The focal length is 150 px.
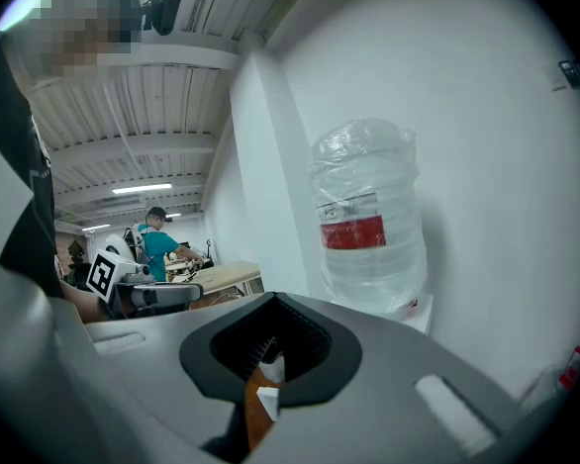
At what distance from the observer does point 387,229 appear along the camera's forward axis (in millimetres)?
250

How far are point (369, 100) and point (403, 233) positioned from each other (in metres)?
0.650

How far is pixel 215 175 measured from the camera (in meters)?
2.463

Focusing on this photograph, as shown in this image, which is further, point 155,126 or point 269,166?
point 155,126

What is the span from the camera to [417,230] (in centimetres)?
25.4

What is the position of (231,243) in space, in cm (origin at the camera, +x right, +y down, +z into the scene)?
(-94.4, 19.8, 229.9)

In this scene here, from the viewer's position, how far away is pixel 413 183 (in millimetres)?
249

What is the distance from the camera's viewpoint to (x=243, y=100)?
32.81 inches

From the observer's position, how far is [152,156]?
5.981 feet

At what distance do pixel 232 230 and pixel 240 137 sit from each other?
144.6cm

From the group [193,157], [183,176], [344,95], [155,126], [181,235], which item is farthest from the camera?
[181,235]

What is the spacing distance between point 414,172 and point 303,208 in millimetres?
486

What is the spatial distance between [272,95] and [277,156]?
43.9cm

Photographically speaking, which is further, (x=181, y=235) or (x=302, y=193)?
(x=181, y=235)

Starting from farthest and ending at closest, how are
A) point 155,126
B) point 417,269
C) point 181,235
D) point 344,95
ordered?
point 181,235 → point 155,126 → point 344,95 → point 417,269

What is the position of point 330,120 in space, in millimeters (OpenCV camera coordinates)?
(219, -582, 658)

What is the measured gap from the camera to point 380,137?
229 millimetres

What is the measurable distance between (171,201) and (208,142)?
2472 millimetres

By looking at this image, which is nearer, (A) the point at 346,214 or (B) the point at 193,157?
(A) the point at 346,214

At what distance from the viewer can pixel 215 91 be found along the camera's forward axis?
4.178 ft

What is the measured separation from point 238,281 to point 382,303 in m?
1.214

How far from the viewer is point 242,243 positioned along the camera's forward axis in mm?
1905

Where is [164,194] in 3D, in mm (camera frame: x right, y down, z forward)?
(-3245, -944, 3083)
